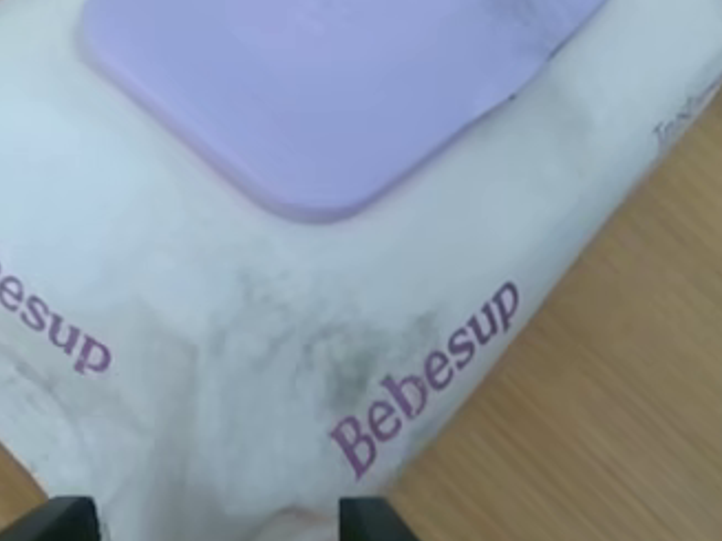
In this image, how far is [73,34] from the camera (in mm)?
156

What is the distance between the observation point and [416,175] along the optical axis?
15.5 centimetres

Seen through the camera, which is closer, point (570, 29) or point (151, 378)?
point (151, 378)

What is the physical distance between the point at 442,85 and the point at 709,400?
127 millimetres

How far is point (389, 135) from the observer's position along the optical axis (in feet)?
0.50

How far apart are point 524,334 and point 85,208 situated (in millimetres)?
128

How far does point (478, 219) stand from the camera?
160 mm

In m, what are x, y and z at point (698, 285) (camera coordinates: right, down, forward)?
(0.097, 0.005, 0.254)

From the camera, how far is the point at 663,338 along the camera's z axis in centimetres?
24.1

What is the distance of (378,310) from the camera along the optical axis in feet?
0.48

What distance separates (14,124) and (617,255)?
171 mm

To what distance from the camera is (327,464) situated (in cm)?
13.9

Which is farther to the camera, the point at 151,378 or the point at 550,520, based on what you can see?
the point at 550,520

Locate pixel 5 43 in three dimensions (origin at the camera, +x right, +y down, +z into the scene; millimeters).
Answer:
(-66, -42, 157)

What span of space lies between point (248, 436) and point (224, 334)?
1.7 cm

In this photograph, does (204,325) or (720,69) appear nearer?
(204,325)

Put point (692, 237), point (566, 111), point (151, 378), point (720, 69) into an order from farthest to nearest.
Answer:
point (692, 237)
point (720, 69)
point (566, 111)
point (151, 378)

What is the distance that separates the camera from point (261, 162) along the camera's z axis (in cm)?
14.4

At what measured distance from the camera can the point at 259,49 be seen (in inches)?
6.11

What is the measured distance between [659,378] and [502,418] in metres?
0.05

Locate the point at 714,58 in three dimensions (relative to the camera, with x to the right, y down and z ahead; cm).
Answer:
(7.9, -4.8, 20.0)

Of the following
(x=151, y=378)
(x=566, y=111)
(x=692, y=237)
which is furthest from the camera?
(x=692, y=237)
